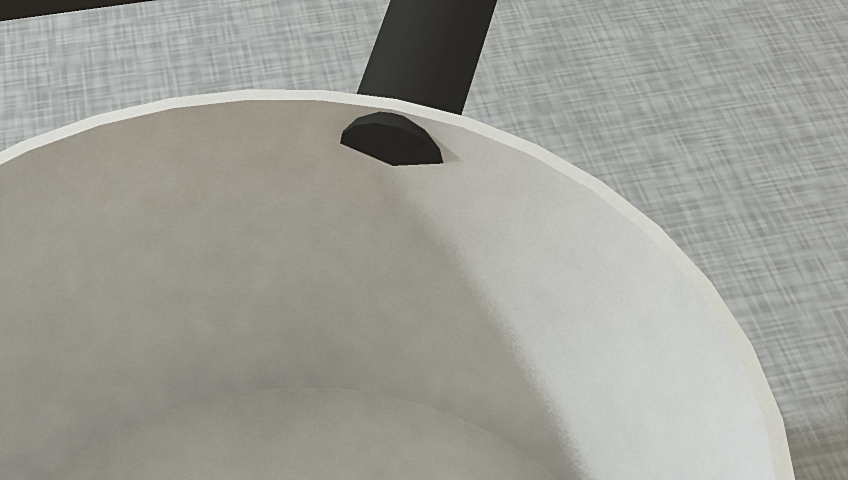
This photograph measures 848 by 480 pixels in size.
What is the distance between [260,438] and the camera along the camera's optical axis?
0.330 m

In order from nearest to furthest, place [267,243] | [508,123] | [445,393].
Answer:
[267,243] → [445,393] → [508,123]

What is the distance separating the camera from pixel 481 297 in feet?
0.984

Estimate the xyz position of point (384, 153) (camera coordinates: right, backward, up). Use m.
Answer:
(-0.008, -0.280, 0.017)

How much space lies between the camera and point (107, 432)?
0.329m

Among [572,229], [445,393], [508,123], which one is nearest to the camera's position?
[572,229]

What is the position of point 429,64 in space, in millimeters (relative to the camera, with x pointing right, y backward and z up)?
(1, -280, 35)

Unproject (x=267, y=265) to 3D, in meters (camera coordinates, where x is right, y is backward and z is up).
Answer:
(-0.034, -0.309, -0.006)

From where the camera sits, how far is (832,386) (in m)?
0.346

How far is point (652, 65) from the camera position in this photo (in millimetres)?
425

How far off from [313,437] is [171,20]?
16.6 centimetres

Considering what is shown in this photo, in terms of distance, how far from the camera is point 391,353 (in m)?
0.327

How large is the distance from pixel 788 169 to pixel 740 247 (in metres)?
0.034

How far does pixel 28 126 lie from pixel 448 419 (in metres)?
0.159

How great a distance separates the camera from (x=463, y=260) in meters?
0.295

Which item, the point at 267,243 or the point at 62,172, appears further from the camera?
the point at 267,243

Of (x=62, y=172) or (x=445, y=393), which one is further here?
(x=445, y=393)

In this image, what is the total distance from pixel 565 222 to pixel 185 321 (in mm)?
96

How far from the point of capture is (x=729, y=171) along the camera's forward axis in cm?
39.5

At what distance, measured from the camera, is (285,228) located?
0.300m

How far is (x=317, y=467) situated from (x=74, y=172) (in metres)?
0.094

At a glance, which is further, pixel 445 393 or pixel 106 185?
pixel 445 393

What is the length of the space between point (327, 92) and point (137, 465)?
10.6cm
